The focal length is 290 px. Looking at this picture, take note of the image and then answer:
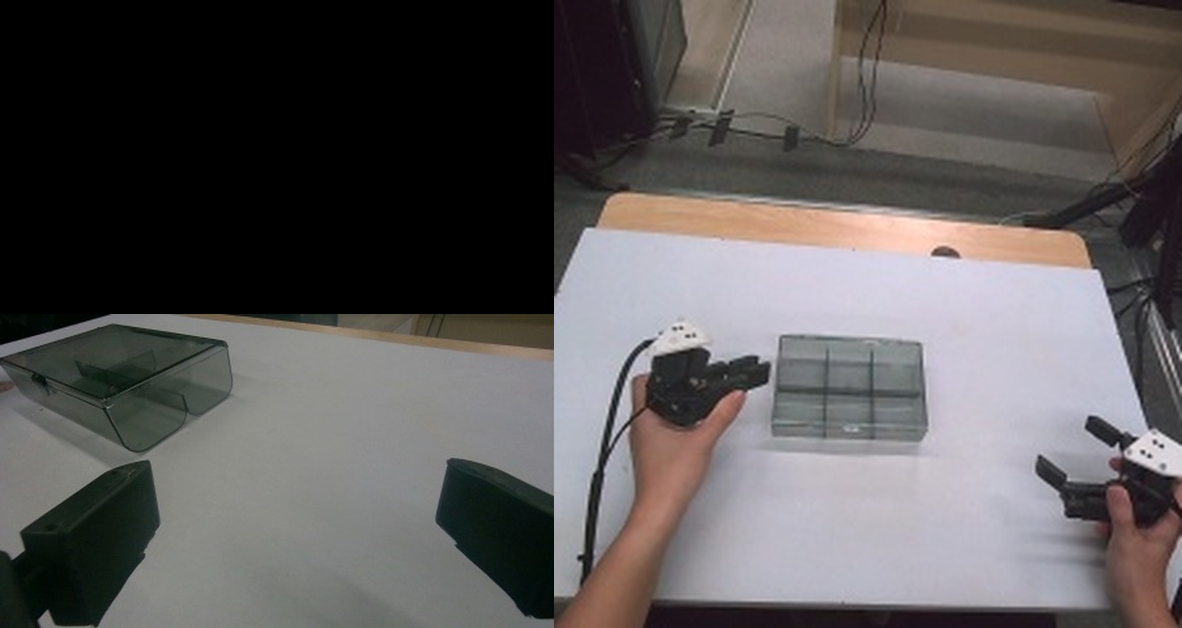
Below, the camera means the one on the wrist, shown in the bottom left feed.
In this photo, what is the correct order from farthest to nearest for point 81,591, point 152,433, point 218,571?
point 152,433, point 218,571, point 81,591

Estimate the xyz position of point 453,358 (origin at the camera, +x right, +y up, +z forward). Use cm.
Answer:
(19.2, 12.2, 30.6)

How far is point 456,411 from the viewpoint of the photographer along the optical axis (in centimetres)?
22.7

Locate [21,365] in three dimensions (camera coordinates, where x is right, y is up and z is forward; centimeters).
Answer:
(-23.2, 9.5, 25.7)

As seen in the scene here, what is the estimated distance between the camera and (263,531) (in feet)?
0.52

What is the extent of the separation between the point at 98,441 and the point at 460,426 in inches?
11.46

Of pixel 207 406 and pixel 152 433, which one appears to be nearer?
pixel 152 433

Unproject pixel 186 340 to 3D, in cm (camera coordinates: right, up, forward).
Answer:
(-8.8, 12.6, 27.5)

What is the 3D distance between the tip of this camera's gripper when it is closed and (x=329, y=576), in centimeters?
5.1

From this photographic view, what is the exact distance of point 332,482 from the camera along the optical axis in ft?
0.59

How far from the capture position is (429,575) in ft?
0.43

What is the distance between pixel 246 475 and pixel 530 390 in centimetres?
25.1

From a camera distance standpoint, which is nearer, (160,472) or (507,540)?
(507,540)

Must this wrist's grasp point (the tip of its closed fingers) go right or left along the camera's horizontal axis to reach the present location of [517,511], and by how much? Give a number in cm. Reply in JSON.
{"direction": "right", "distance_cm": 4.5}

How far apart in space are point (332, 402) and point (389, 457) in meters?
0.09

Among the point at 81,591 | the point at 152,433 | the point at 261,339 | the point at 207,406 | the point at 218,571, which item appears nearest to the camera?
the point at 81,591

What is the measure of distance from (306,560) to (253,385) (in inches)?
8.17

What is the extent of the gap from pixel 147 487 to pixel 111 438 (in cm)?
16.3

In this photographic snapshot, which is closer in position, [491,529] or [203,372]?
[491,529]

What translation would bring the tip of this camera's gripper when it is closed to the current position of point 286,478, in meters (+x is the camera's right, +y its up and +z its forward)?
(-0.002, 0.002, 0.075)

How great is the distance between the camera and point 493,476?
71 millimetres

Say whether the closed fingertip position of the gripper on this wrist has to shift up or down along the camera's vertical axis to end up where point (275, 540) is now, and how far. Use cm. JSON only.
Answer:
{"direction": "down", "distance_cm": 3.1}

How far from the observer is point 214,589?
0.441ft

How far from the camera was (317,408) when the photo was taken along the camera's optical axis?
0.25 m

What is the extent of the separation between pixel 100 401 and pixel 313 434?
0.491ft

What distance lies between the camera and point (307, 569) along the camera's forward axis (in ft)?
0.45

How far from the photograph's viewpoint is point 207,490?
186 mm
